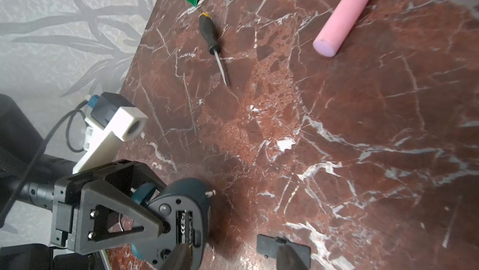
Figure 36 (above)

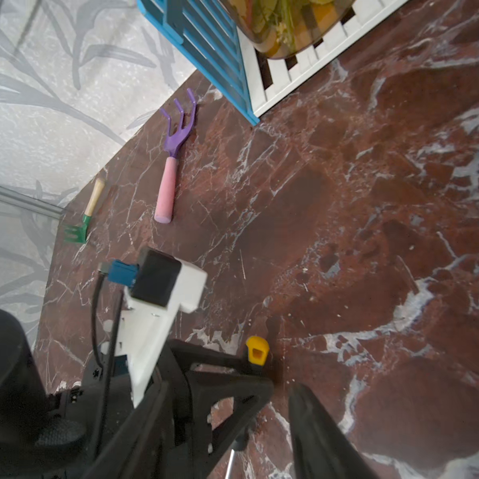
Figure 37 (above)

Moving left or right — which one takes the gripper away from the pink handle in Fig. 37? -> right
